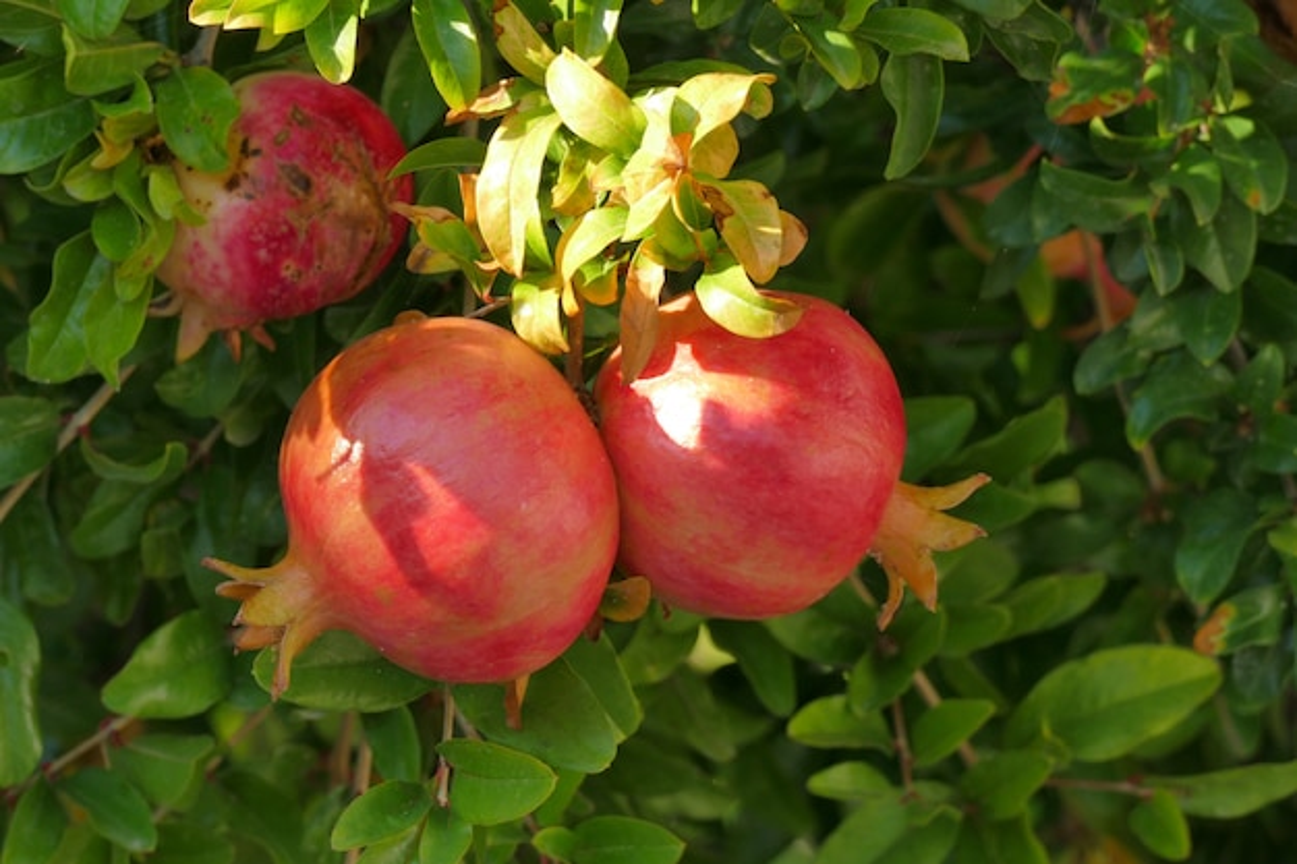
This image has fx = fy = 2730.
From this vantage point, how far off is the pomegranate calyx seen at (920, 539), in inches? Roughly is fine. The pomegranate calyx seen at (920, 539) sits about 27 in away.
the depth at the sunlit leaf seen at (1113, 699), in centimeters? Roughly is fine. 81 cm or so.
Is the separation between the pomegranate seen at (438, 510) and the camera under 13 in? nope
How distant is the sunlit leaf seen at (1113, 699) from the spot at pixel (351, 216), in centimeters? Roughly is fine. That's roughly 27 cm.
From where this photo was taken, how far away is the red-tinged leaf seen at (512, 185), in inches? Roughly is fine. That's 25 in.
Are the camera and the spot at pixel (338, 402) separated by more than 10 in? yep
